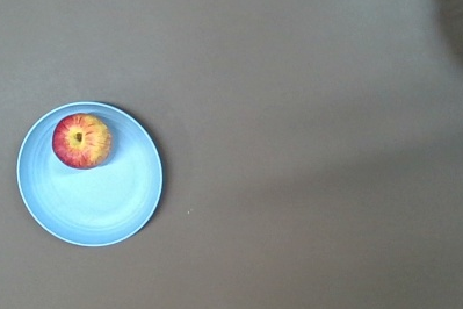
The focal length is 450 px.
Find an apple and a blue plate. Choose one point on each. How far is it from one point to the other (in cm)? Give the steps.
Apple: pixel (82, 137), depth: about 56.3 cm
Blue plate: pixel (99, 206), depth: about 63.5 cm
Gap across the image: about 8.9 cm
Depth gap = 63.5 - 56.3 = 7.2 cm
Straight-line distance = sqrt(gap across the image^2 + depth gap^2) = sqrt(8.9^2 + 7.2^2) = 11.4 cm
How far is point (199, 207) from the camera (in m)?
0.638
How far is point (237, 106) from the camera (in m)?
0.609
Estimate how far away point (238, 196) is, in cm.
63.4
